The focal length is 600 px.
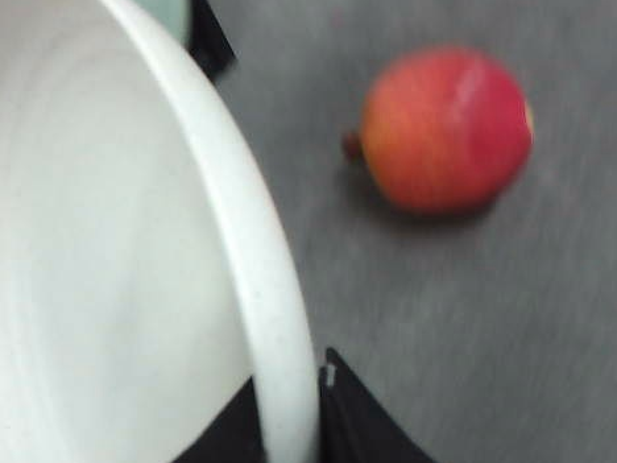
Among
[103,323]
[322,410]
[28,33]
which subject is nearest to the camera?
[322,410]

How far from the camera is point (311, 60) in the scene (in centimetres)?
40.7

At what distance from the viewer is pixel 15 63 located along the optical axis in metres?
0.187

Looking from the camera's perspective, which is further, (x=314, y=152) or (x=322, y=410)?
(x=314, y=152)

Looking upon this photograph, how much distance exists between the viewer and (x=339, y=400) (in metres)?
0.104

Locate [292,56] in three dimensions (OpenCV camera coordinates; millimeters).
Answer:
(-11, -122, 415)

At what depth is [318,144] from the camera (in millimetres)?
367

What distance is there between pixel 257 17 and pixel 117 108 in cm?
31.1

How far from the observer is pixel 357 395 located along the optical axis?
0.348 feet

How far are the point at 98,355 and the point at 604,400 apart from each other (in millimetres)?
201

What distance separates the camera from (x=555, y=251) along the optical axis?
11.36 inches

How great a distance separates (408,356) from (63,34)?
19.9 cm

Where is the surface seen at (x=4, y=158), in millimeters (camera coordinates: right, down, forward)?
(-109, -26, 214)

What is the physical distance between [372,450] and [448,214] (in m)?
0.239

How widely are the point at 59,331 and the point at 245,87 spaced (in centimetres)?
23.9

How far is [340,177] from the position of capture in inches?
13.72

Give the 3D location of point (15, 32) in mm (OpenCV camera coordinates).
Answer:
(-87, -59, 177)

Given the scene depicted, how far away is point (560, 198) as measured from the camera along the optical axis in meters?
0.302

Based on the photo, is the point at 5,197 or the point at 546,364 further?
the point at 546,364

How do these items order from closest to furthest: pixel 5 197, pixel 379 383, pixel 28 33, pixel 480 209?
pixel 28 33
pixel 5 197
pixel 379 383
pixel 480 209

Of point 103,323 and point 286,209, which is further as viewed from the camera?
point 286,209

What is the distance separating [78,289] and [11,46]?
0.081 meters

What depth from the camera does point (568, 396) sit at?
25.5 cm
